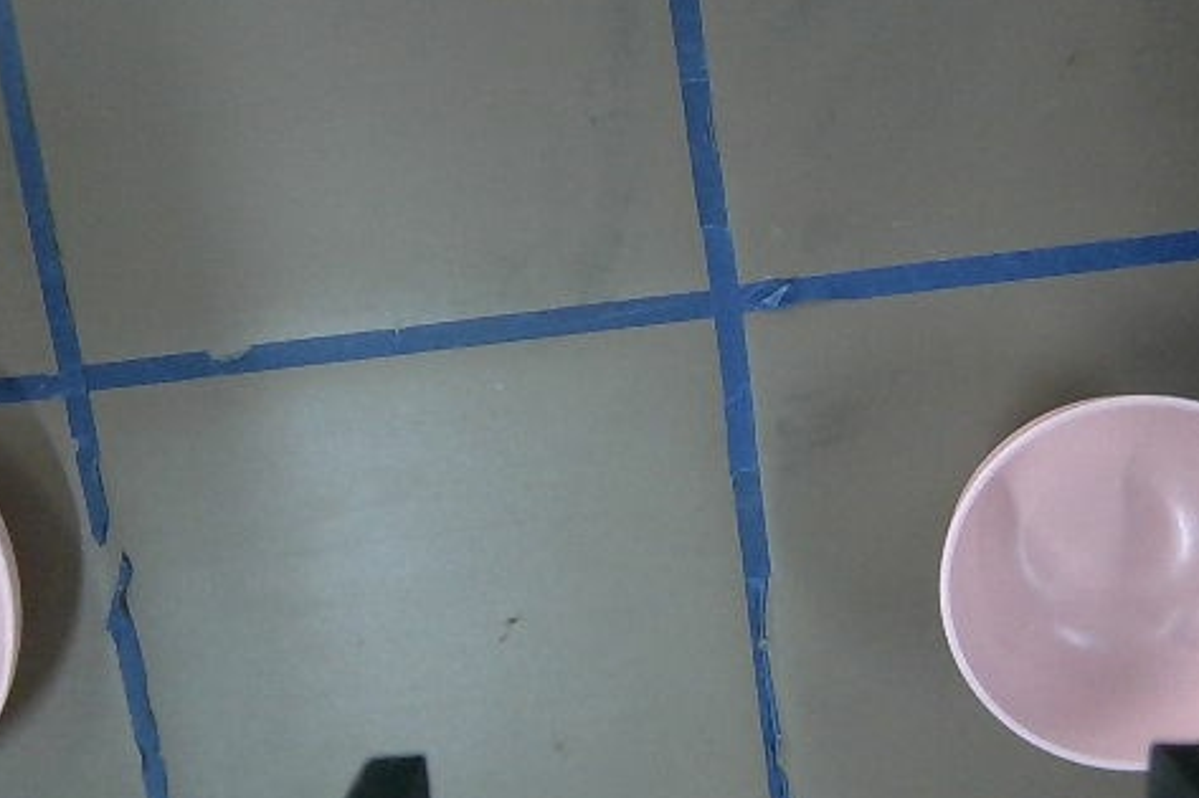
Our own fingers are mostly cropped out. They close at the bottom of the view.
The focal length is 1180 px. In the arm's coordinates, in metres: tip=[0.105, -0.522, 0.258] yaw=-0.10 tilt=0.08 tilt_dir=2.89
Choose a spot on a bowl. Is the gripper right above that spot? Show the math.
Bowl: pixel (1141, 553)
Spot straight below the gripper: (795, 451)
Gap right in the picture ≈ 0.117 m
Gap up in the picture ≈ -0.036 m
Picture right, in the arm's axes = (cos(yaw), sin(yaw)) = (cos(-0.10), sin(-0.10)) = (0.995, -0.100)
Picture up, in the arm's axes = (-sin(yaw), cos(yaw)) = (0.100, 0.995)
Move = gap right · picture right + gap up · picture up = 0.117 · (0.995, -0.100) + (-0.036) · (0.100, 0.995) = (0.113, -0.048) m
Goal = tip + move = (0.105, -0.522) + (0.113, -0.048) = (0.218, -0.570) m
Length of the move = √(0.113² + (-0.048)²) = 0.123 m
Lined up (within 0.02 m)? 0.123 ≥ 0.02, so no
